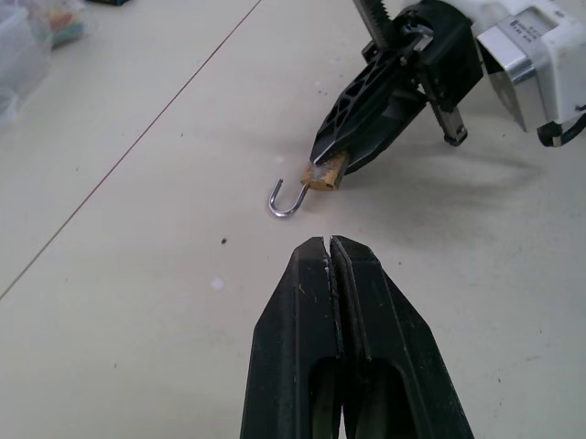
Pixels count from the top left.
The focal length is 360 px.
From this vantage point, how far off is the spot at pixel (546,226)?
Approximately 19.6 cm.
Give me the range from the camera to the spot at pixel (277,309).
Its depth is about 6.8 cm.
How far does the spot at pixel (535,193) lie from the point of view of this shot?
21.0 cm, roughly.
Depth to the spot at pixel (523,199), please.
Estimated at 20.7 cm.
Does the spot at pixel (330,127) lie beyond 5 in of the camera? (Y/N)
Y
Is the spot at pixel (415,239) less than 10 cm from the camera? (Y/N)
N
